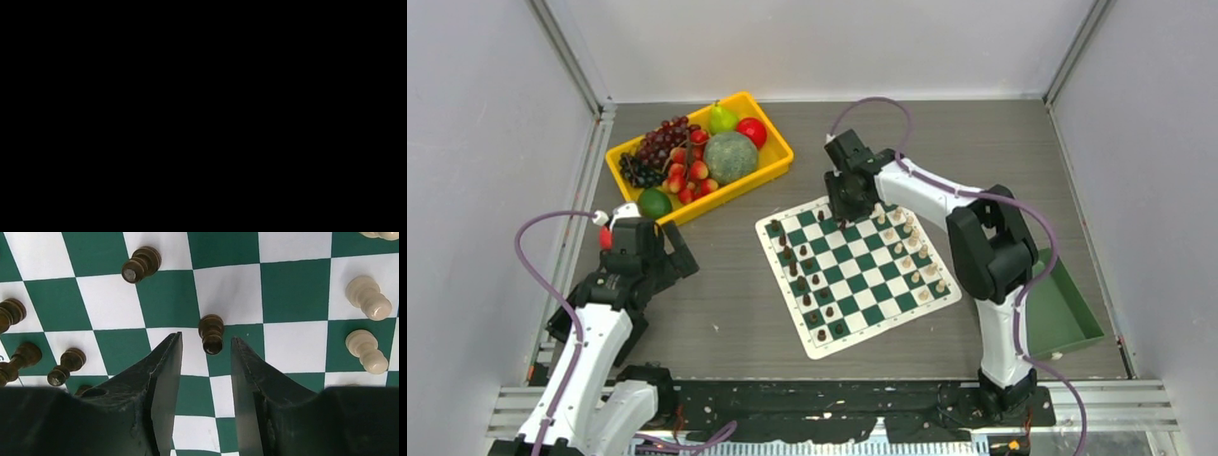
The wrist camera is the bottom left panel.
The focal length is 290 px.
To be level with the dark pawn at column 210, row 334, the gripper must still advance 0.006 meters.
